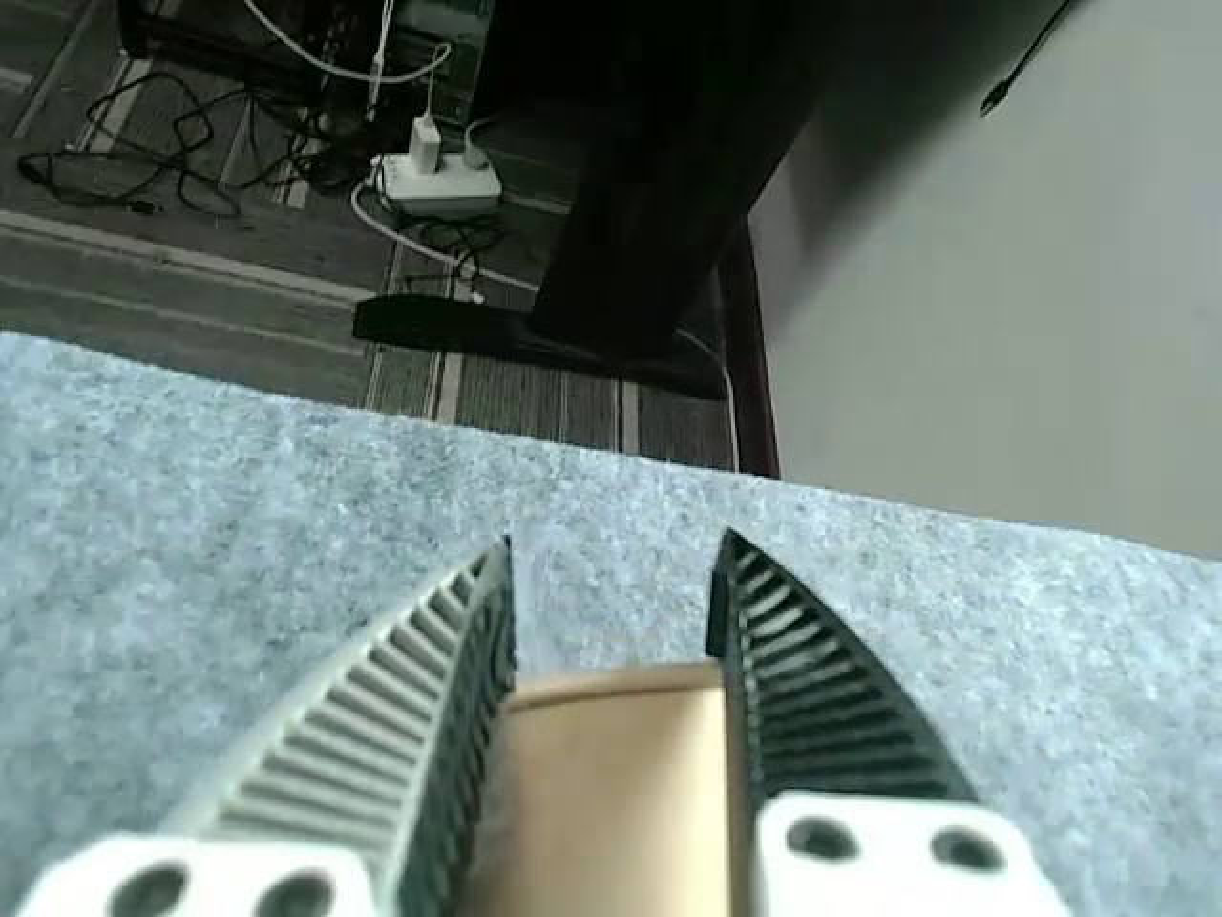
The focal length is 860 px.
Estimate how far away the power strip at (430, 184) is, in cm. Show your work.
Physical span ≈ 16.8 cm
Opposite edges: (373, 184), (501, 184)
Span in pixels = 501 − 373 = 128 px
Depth = focal length × physical span / span in pixels = 860 × 16.8 / 128 = 112.9 cm
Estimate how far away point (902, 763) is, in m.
0.09
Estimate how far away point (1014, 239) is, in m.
0.76
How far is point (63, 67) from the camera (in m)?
1.10
